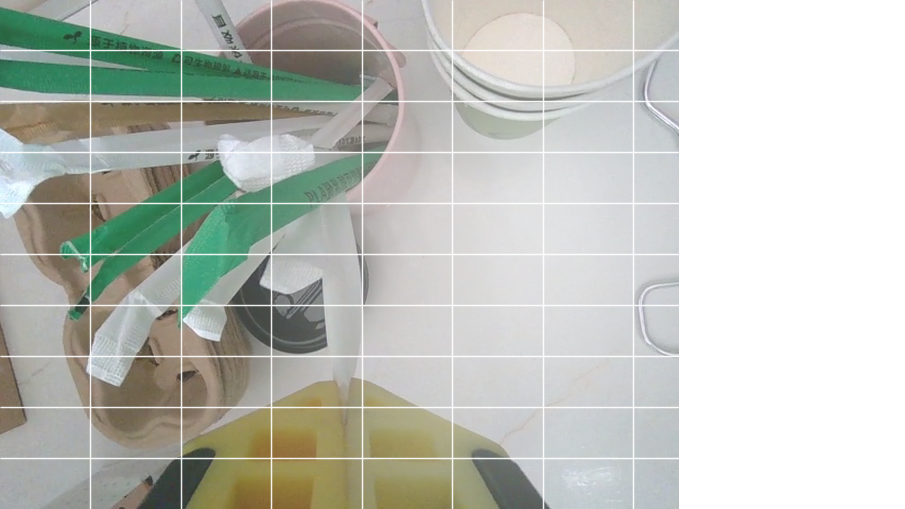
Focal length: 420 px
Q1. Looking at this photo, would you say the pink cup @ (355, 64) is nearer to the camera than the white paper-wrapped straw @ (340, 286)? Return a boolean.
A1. false

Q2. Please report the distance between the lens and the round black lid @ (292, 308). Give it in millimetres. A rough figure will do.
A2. 286 millimetres

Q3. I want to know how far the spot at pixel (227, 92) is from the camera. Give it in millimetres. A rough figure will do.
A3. 153 millimetres

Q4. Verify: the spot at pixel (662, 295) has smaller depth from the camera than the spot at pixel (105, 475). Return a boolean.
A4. true

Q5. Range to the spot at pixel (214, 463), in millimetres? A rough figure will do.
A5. 60 millimetres

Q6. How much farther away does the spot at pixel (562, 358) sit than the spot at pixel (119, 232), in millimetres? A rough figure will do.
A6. 118 millimetres

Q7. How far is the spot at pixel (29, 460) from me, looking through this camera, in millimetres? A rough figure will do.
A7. 395 millimetres

